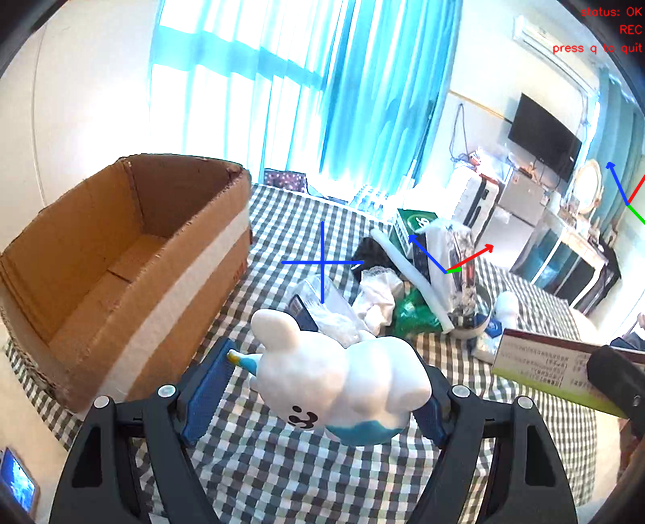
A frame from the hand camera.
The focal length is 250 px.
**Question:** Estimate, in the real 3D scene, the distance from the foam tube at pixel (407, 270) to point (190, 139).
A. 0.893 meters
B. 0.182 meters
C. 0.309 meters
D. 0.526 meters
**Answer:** A.

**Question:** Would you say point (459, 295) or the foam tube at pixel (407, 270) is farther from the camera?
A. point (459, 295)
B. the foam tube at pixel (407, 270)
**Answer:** B.

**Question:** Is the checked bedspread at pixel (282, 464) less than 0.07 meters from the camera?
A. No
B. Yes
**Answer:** A.

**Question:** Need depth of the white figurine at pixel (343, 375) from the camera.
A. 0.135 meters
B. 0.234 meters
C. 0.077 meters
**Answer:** C.

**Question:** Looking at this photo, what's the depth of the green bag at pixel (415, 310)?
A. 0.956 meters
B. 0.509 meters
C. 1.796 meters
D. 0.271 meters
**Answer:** D.

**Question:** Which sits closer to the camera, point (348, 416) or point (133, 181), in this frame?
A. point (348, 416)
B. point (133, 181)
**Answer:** A.

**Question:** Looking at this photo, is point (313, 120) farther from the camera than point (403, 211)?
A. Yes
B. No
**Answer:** A.

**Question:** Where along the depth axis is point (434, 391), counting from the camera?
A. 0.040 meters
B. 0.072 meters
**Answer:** B.

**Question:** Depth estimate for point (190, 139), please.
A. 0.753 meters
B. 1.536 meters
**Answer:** A.

